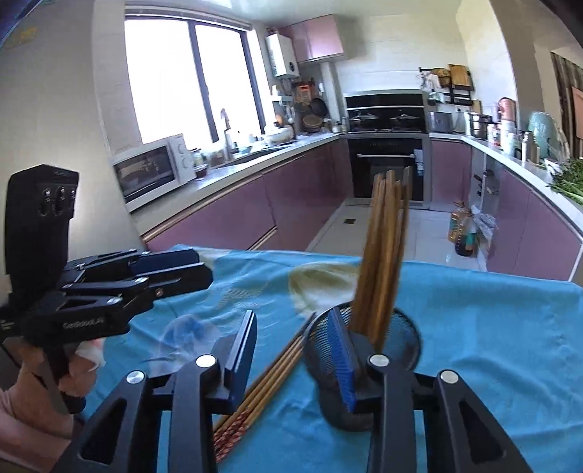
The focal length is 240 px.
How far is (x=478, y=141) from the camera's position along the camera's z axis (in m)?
1.282

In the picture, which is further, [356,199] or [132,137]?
[356,199]

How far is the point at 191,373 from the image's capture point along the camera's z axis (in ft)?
0.206

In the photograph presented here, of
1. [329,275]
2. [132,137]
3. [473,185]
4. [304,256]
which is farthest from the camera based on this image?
[473,185]

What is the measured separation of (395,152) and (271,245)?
1.598 m

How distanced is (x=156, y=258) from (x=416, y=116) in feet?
8.765

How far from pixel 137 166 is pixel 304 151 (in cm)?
111.8

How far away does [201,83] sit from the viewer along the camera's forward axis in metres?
1.541

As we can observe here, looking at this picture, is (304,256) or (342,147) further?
(342,147)

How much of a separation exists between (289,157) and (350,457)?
1.516 metres

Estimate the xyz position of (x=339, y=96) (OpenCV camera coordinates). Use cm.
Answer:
(57.3, -170.3, 249.6)

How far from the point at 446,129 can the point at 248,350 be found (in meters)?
2.545

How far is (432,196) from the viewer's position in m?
2.086

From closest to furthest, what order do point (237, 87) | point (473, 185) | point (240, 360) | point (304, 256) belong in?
1. point (240, 360)
2. point (304, 256)
3. point (473, 185)
4. point (237, 87)

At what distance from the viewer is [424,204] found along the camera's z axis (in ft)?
7.088

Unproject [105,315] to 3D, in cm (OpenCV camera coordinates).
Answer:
(-9.3, 3.7, 8.8)

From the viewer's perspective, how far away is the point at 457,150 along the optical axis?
1.738 m

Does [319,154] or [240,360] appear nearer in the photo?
[240,360]

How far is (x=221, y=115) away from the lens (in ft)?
4.522

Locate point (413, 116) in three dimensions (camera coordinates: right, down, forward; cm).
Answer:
(126.2, -128.6, 204.2)

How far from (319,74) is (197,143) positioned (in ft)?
6.000

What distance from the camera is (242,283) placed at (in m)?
0.395

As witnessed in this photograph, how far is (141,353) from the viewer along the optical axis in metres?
0.284
